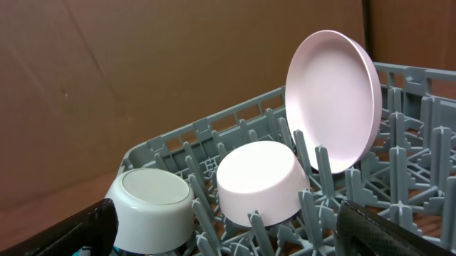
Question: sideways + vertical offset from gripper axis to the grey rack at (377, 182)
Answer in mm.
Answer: 190 millimetres to the right, 112 millimetres down.

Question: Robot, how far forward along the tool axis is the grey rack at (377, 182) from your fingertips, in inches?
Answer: Approximately 6.4 inches.

